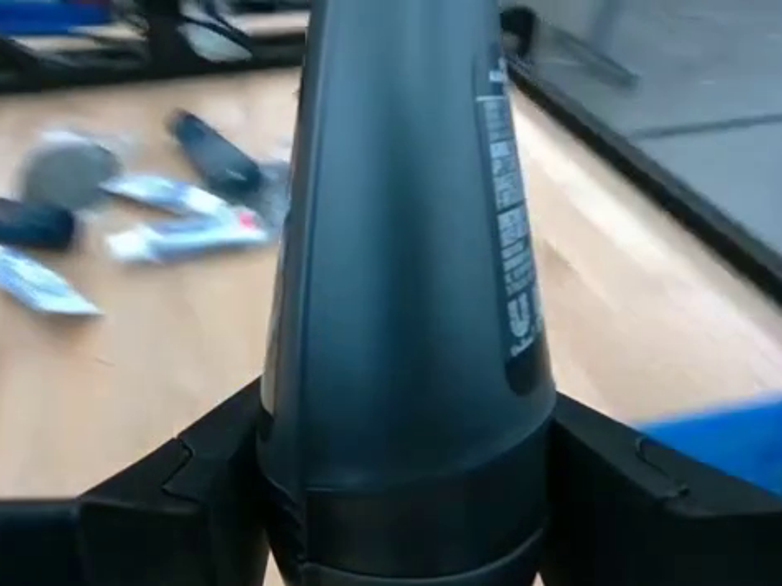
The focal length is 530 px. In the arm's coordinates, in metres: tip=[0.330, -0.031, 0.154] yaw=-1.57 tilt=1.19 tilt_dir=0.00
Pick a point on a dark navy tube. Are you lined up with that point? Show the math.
Dark navy tube: pixel (406, 248)
Where the gripper would land if lowered vertically: (386, 390)
Gap right in the image: about -0.002 m
Gap up in the image: about -0.015 m (as if seen from straight overhead; perspective puts the point's pixel above the landing spot)
Image right, in the arm's axes = (cos(yaw), sin(yaw)) = (cos(-1.57), sin(-1.57)) = (0.001, -1.000)
Image up, in the arm's axes = (-sin(yaw), cos(yaw)) = (1.000, 0.001)
Move = gap right * image right + gap up * image up = -0.002 * (0.001, -1.000) + (-0.015) * (1.000, 0.001) = (-0.015, 0.002) m
Target = tip + move = (0.330, -0.031) + (-0.015, 0.002) = (0.315, -0.029) m
Length of the move = sqrt((-0.015)^2 + 0.002^2) = 0.015 m
Lined up (within 0.02 m)? 0.015 < 0.02, so yes
